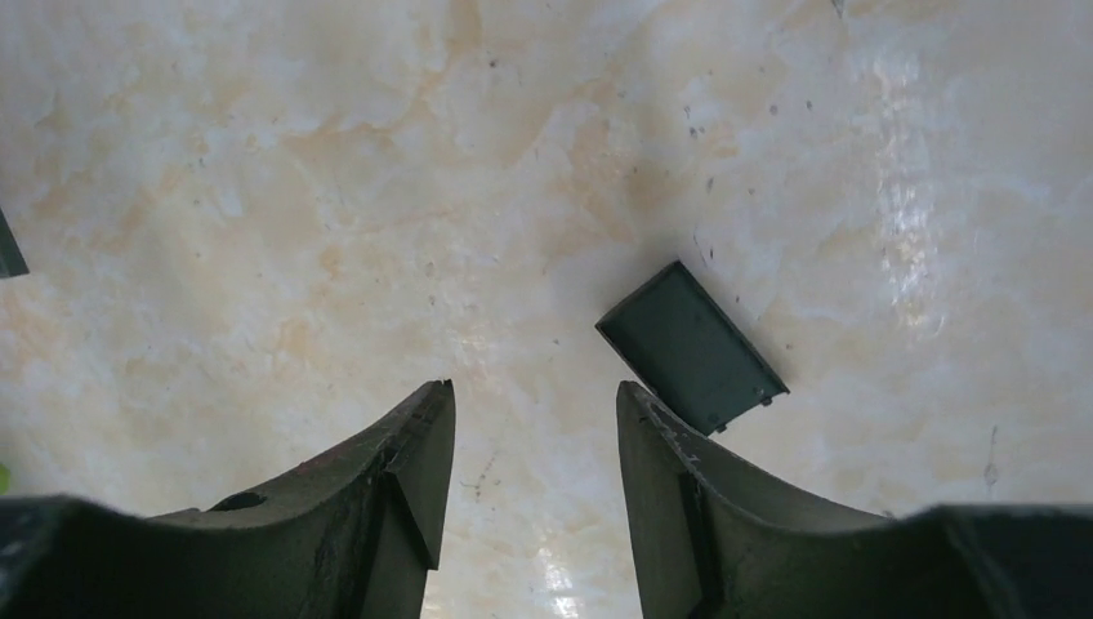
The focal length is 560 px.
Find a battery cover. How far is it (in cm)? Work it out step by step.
Pixel: (690, 346)
Edge pixels: (635, 291), (740, 414)
Apparent size = sqrt((740 - 635)**2 + (414 - 291)**2) = 162 px
Real size ~ 6.1 cm
Depth = focal length * real size / apparent size = 560 * 6.1 / 162 = 21.1 cm
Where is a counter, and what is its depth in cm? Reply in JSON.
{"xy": [257, 195], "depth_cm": 24.2}
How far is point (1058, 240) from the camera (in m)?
0.163
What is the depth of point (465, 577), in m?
0.283
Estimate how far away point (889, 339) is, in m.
0.186
